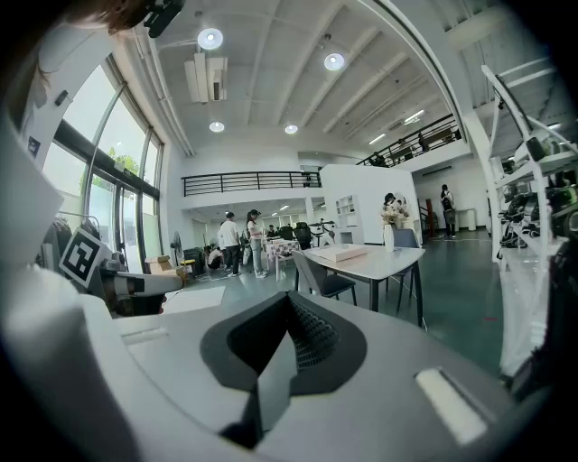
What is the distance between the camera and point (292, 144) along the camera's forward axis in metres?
6.245

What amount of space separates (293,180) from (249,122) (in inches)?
138.46

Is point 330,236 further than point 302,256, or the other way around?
point 330,236

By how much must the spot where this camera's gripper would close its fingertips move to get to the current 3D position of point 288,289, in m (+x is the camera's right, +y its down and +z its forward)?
(-0.012, 1.045, 2.098)

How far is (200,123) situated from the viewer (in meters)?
4.407

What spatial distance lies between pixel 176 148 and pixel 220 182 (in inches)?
88.70

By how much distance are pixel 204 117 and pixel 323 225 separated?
6.794m

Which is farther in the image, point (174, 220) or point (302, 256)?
point (174, 220)

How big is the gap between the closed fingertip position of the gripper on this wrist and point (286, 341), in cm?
137.4

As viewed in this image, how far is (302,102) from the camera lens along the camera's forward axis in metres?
4.796

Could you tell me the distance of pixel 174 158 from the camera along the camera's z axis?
3.807 meters

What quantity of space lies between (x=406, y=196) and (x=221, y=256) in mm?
5987

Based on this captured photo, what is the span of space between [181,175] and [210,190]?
4.737 ft

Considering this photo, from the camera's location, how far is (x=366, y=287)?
1855mm

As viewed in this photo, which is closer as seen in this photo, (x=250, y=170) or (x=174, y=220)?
(x=174, y=220)

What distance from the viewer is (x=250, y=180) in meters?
5.492

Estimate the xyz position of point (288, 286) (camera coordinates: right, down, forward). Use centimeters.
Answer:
(-2.0, 110.8, 233.4)

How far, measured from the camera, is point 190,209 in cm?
505.9

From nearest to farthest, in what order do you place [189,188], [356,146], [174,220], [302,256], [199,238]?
[302,256] < [174,220] < [189,188] < [199,238] < [356,146]

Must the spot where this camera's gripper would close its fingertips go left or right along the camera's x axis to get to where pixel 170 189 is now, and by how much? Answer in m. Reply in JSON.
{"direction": "left", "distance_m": 3.917}

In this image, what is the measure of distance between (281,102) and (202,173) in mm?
4366

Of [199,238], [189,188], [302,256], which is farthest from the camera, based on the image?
[199,238]

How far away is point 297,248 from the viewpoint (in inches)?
110.20

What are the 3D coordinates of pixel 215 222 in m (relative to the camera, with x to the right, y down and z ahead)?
(-4.379, -0.160, 7.470)

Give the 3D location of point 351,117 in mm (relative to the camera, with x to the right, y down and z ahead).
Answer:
(3182, -5512, 5565)

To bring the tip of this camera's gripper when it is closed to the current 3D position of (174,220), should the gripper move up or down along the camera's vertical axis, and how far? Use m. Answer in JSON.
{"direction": "up", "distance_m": 0.204}

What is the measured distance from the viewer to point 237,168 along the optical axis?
5332 mm
